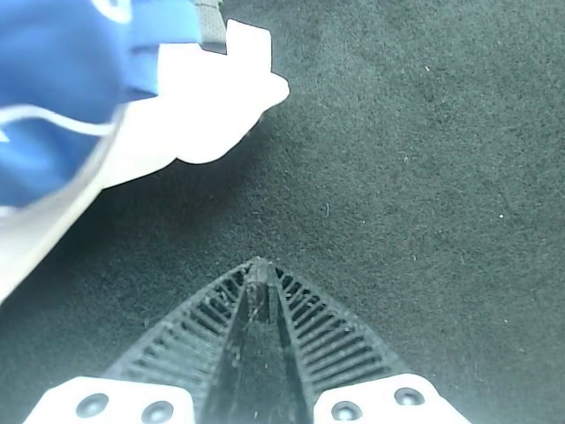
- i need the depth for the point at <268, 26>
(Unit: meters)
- 0.16 m.
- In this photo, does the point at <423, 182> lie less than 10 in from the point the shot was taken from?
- Yes.
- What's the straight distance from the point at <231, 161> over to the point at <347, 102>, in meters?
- 0.05 m.
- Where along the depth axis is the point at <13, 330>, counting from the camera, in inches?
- 6 in.
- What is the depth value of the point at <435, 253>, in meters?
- 0.15 m.
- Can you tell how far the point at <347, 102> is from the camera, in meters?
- 0.15 m.
